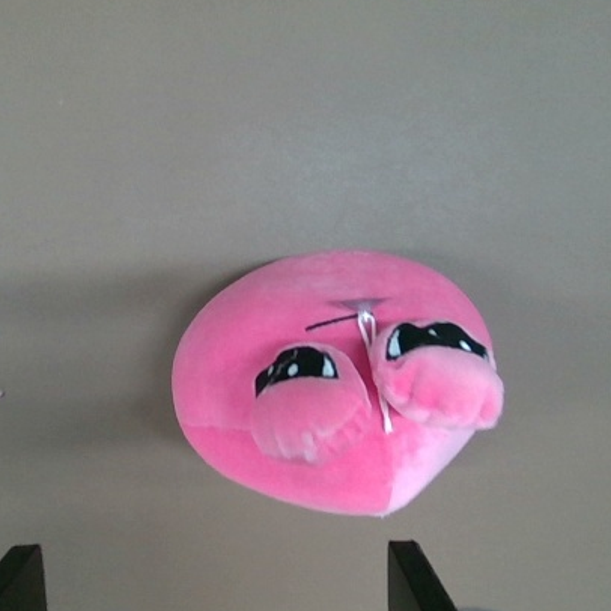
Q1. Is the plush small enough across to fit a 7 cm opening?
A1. no

